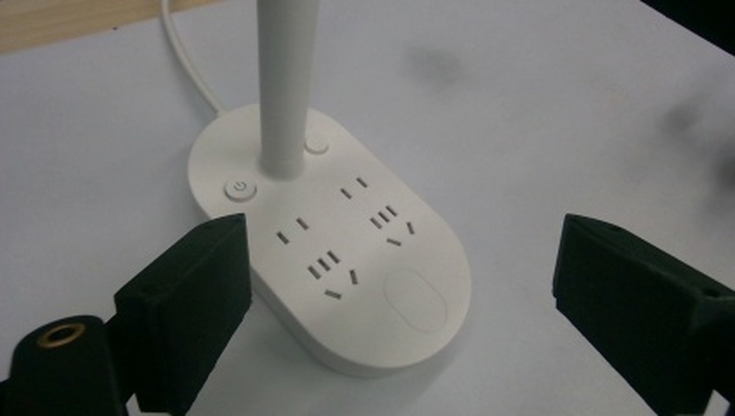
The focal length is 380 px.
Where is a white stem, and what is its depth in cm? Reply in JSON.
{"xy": [286, 82], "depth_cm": 15.3}
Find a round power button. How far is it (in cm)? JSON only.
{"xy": [240, 188], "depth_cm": 19.6}
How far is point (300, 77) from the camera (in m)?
0.153
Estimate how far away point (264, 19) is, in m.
0.133
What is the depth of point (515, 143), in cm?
30.8
